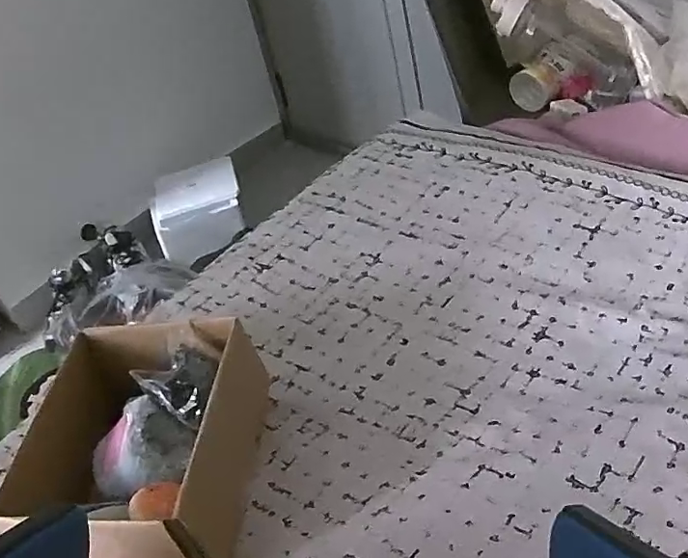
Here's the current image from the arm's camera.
Q: In terms of distance to the camera, which is greater: the spot at (556, 83) or the spot at (551, 476)?
A: the spot at (556, 83)
Q: what depth is the plush at pixel (142, 442) at
Use centimetres. No need to be exact.
A: 50 cm
Q: Depth order question: does the spot at (346, 431) come after the box at pixel (220, 471) going away from the camera?
A: yes
